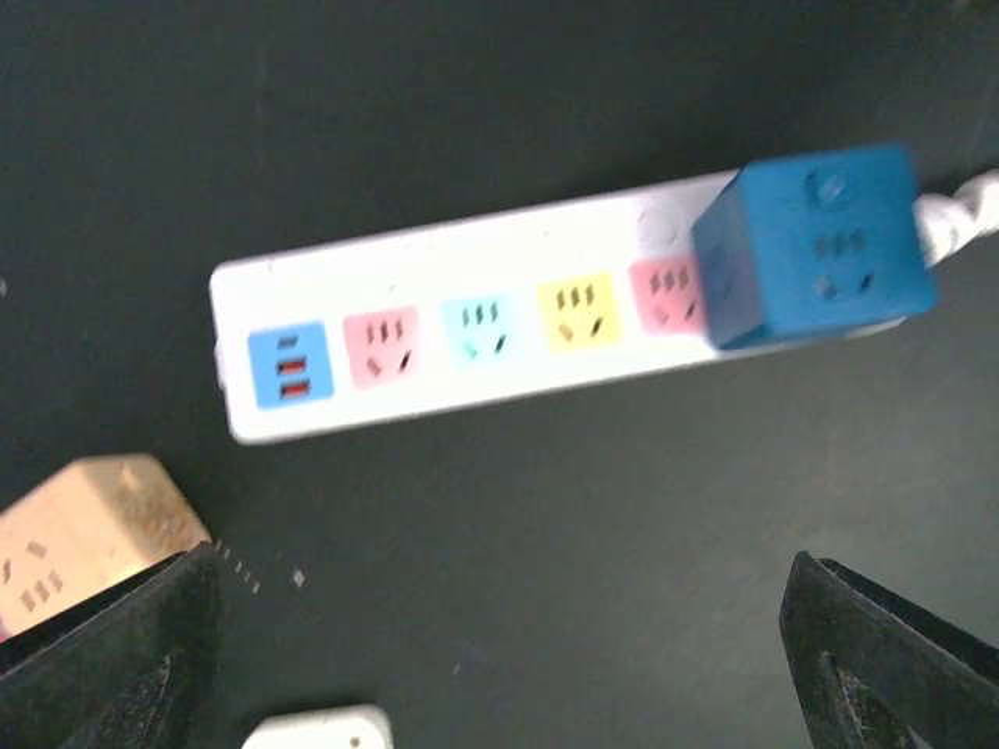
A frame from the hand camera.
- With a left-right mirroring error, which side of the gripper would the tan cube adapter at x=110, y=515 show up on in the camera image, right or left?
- Right
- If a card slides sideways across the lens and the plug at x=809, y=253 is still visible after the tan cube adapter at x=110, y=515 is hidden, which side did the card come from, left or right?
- Left
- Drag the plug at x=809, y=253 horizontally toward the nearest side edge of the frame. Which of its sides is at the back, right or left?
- Left
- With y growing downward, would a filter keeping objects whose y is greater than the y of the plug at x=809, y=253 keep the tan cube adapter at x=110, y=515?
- Yes
